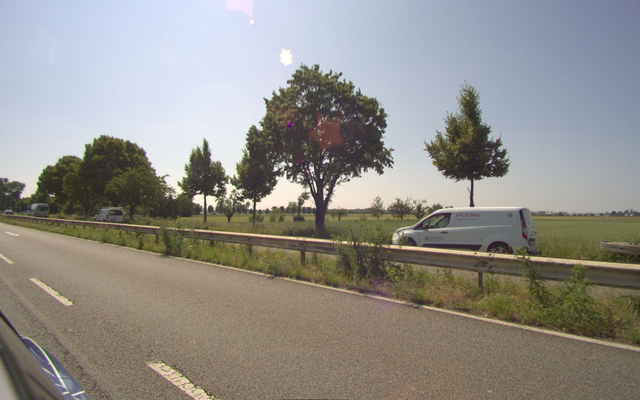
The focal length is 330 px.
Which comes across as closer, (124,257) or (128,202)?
(124,257)

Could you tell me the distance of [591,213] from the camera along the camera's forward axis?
907 centimetres

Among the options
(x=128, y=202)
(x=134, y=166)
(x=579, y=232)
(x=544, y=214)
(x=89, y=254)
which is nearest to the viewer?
(x=579, y=232)

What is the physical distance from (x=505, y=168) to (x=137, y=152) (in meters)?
58.1

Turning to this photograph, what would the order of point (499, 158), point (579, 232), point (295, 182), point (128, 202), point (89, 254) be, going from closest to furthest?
1. point (579, 232)
2. point (89, 254)
3. point (499, 158)
4. point (295, 182)
5. point (128, 202)

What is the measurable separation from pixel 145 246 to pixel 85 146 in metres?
54.9

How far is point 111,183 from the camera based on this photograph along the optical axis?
4769 cm

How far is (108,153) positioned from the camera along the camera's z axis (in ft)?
180

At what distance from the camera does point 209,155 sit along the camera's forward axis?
40.1m

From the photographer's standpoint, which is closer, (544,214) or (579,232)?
(579,232)

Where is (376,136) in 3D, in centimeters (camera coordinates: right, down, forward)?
(373, -372, 2033)

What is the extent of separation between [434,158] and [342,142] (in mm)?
5472

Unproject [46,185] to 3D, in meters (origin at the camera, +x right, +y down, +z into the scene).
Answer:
(-63.64, -3.05, 78.79)

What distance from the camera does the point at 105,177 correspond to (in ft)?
177

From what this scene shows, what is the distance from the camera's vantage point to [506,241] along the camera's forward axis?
10.2 metres

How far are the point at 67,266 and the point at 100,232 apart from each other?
8.62 metres

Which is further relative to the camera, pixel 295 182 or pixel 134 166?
pixel 134 166

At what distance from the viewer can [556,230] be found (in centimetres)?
940

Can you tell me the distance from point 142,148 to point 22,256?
56431mm

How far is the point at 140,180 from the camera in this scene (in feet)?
155

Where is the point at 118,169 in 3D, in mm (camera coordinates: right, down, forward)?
(-31767, -4553, 53874)

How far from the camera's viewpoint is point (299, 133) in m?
20.2

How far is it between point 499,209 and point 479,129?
34.0 ft
